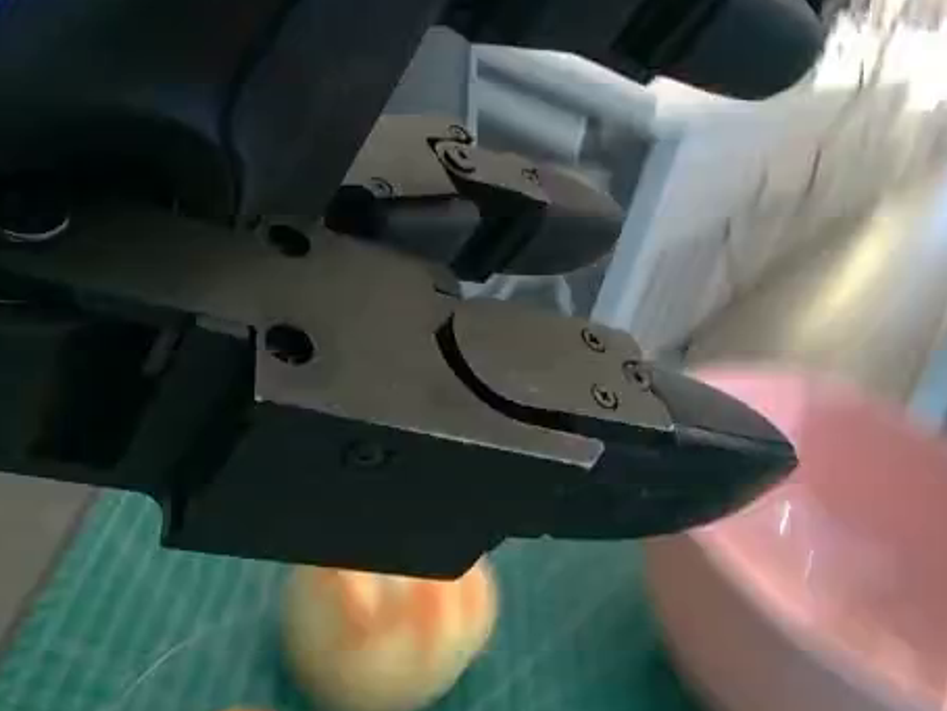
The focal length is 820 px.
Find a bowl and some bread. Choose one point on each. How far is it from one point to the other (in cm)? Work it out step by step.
Bowl: at (902, 618), depth ≈ 37.2 cm
Bread: at (378, 647), depth ≈ 27.7 cm
Difference in the image plane ≈ 23.3 cm
Depth difference = 37.2 - 27.7 = 9.5 cm
Total distance = √(difference in the image plane² + depth difference²) = √(23.3² + 9.5²) = 25.2 cm
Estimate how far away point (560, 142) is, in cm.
132.6
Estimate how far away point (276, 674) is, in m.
0.292
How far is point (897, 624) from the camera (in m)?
0.371
